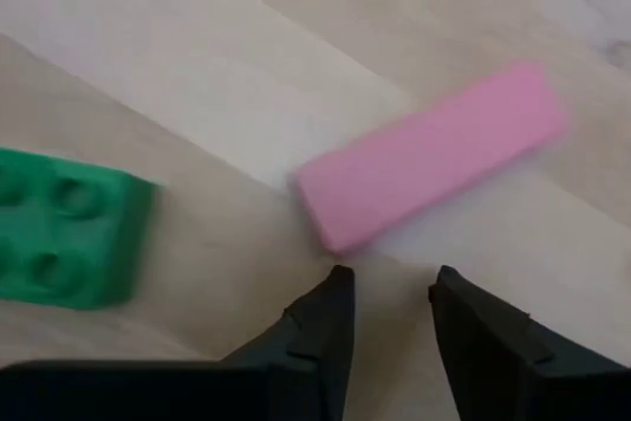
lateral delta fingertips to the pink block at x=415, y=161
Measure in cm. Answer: Right 0.4 cm
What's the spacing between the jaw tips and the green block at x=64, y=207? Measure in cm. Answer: 8.1 cm
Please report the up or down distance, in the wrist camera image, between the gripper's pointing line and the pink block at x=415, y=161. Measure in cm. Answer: Up 3.4 cm
